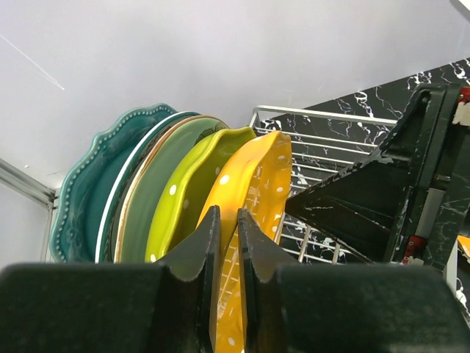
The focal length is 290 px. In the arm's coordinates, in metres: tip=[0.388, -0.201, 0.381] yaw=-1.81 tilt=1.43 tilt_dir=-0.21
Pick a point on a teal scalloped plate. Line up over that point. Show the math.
Teal scalloped plate: at (87, 185)
Spot straight below the gripper: (233, 217)
Offset right in the picture ≈ -0.114 m
Offset up in the picture ≈ 0.043 m
Picture right, in the arm's axes = (cos(yaw), sin(yaw)) = (cos(-1.81), sin(-1.81)) = (-0.237, -0.972)
Picture up, in the arm's axes = (-sin(yaw), cos(yaw)) = (0.972, -0.237)
Move = offset right × picture right + offset up × picture up = -0.114 × (-0.237, -0.972) + 0.043 × (0.972, -0.237) = (0.069, 0.101) m
Goal = tip + move = (0.388, -0.201) + (0.069, 0.101) = (0.457, -0.100) m
Distance to move = √(0.069² + 0.101²) = 0.122 m
Already lined up (within 0.02 m)? 0.122 ≥ 0.02, so no
